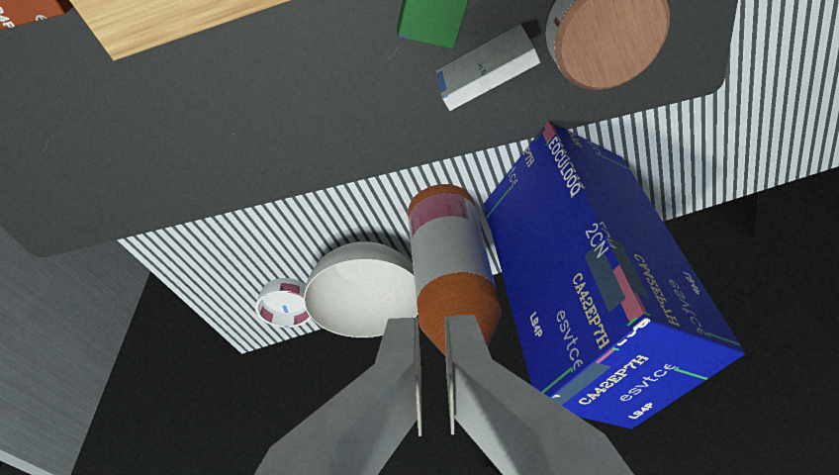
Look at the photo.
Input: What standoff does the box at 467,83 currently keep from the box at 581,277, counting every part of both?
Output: 8 centimeters
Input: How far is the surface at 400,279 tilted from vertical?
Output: 45°
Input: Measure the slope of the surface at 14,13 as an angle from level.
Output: 0°
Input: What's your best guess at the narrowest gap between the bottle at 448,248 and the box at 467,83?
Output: 11 centimeters
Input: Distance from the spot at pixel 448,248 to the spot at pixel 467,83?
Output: 14 centimeters
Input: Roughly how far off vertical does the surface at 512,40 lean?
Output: 0°
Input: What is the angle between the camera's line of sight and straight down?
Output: 43°
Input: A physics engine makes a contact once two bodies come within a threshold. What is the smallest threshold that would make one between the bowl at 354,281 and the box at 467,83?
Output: 16 centimeters
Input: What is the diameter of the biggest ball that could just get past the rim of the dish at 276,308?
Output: 6 centimeters
